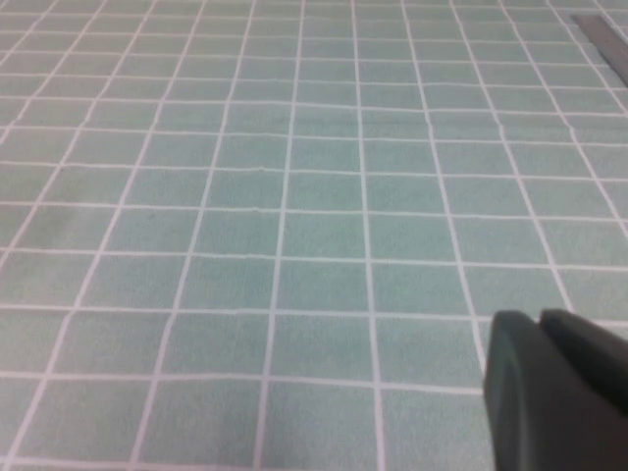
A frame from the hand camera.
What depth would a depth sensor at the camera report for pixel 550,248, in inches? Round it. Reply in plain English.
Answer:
It's 13 in away.
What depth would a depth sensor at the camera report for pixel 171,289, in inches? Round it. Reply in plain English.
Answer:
It's 12 in away.
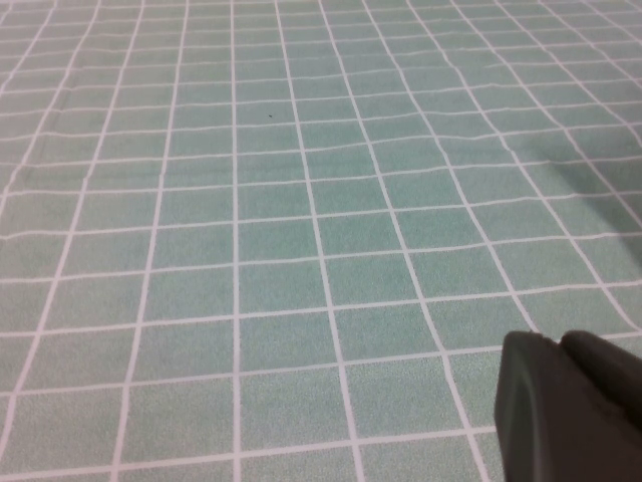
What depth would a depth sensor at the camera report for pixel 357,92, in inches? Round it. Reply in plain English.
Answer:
It's 20 in away.
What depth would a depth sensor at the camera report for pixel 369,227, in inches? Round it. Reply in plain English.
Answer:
It's 15 in away.
